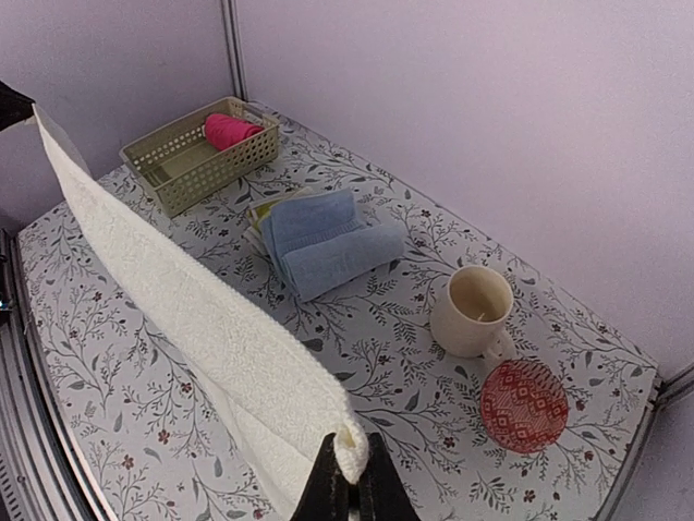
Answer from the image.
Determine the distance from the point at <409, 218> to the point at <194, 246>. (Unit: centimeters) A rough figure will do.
It comes to 37 cm.
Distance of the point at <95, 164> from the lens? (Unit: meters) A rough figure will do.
Around 0.75 m.
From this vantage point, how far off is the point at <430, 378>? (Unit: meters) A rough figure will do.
It's roughly 0.46 m from the lens.
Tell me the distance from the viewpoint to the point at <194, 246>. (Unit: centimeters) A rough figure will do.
About 60 cm.
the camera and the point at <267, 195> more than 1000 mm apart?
No.
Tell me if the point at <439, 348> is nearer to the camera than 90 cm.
Yes.
